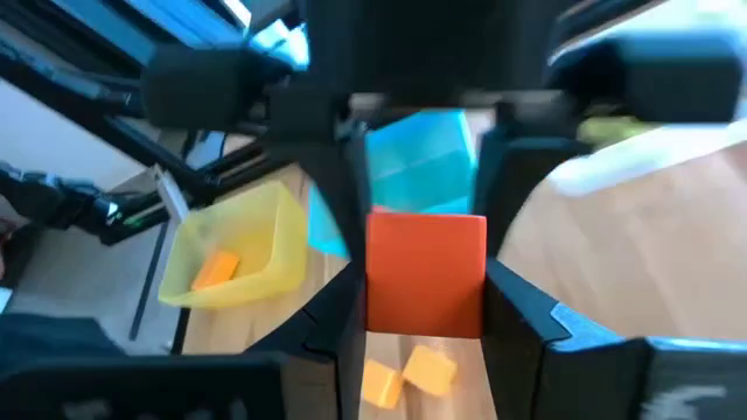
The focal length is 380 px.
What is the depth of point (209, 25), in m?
2.88
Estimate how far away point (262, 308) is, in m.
0.47
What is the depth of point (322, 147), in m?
0.13
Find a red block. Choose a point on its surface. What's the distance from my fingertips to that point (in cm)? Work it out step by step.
Where the fingertips would meet: at (416, 275), depth: about 10.9 cm
Red block: at (426, 274), depth: about 9.5 cm
Ahead = object depth - fingertip depth = 9.5 - 10.9 = -1.4 cm
Right of the fingertips: about 0.1 cm
Down from the fingertips: about -0.2 cm
Straight-line distance = sqrt(ahead^2 + right^2 + down^2) = sqrt((-1.4)^2 + 0.1^2 + (-0.2)^2) = 1.4 cm
